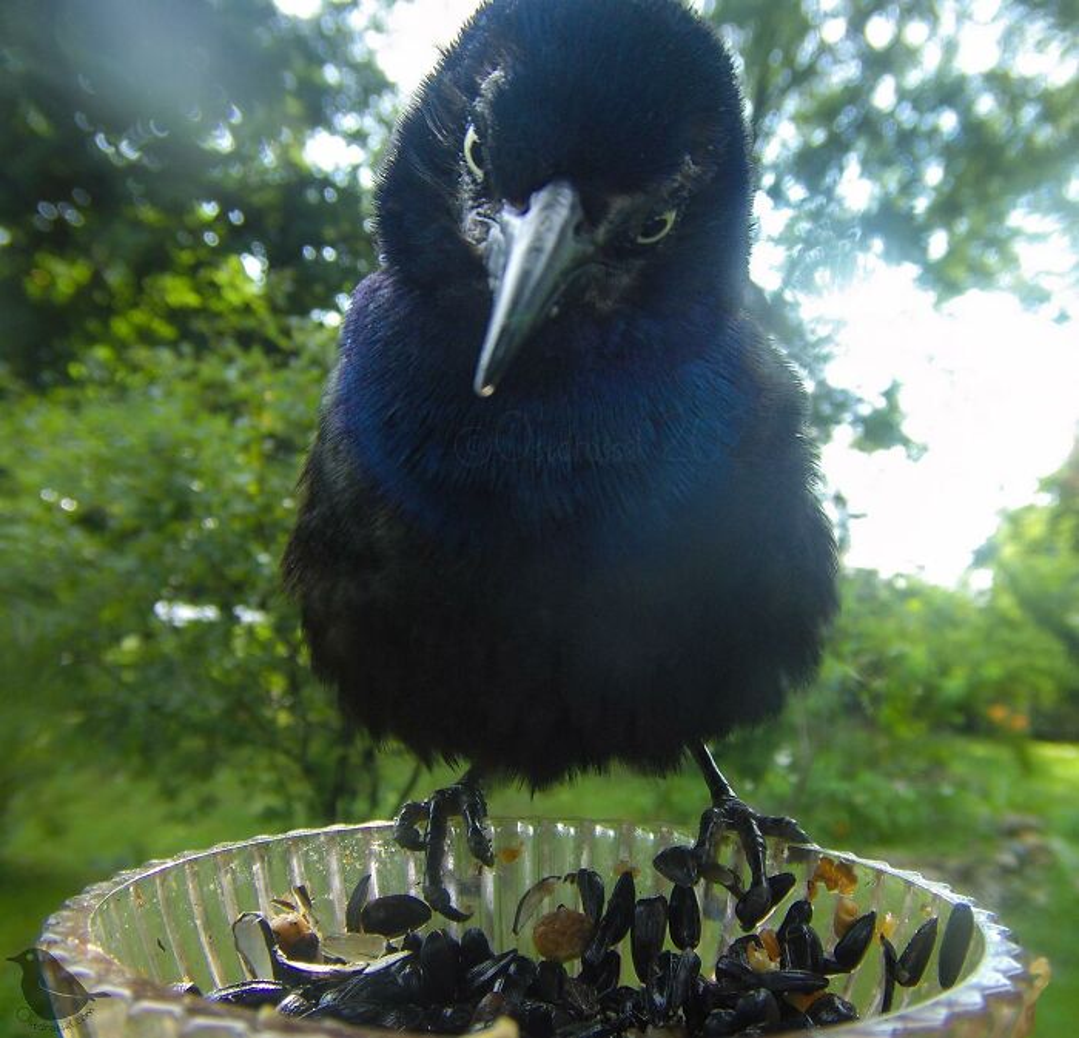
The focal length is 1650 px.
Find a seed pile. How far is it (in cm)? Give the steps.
Position in the image: (591, 987)
Opposite edges: (190, 987), (961, 957)
Size in pixels = √((961 - 190)² + (987 - 957)²) = 772 px
Real size ≈ 10.5 cm
Distance = focal length × real size / size in pixels = 1650 × 10.5 / 772 = 22.4 cm
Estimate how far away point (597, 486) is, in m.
0.261
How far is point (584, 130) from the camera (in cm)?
24.9
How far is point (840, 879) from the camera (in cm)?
23.2
